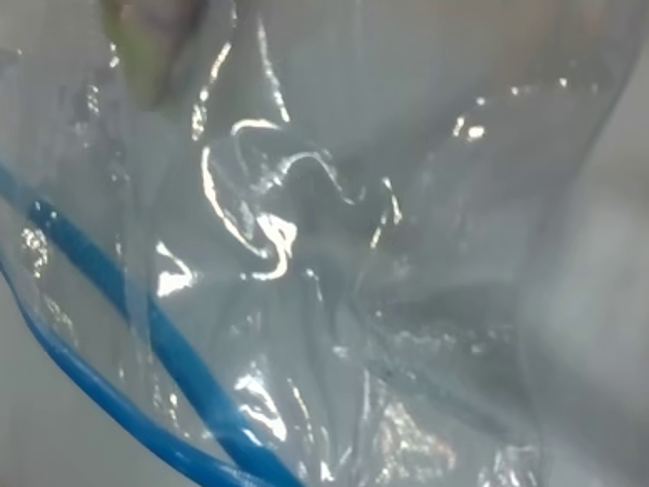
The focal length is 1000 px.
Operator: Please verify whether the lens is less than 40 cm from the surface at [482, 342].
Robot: yes
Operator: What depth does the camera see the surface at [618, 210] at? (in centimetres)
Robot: Depth: 18.2 cm.
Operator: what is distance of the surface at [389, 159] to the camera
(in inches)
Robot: It's about 9.3 in away.
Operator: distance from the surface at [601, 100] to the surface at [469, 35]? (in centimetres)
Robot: Somewhere around 4.0 cm.
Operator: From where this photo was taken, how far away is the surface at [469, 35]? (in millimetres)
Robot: Depth: 216 mm.
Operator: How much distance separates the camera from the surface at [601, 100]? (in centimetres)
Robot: I'd estimate 18.6 cm.
